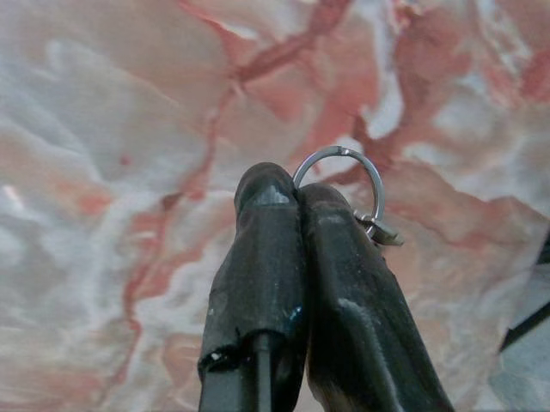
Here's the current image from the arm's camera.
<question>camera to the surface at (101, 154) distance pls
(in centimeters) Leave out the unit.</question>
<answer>18.7</answer>
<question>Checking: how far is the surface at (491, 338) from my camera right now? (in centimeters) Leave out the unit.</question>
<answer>34.9</answer>
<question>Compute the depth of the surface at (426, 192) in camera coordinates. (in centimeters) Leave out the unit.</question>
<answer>23.9</answer>
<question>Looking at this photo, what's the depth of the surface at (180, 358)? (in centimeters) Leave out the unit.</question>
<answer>27.8</answer>
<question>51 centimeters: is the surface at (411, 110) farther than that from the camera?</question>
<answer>No</answer>
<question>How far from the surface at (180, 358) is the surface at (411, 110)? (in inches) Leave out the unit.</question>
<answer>9.9</answer>
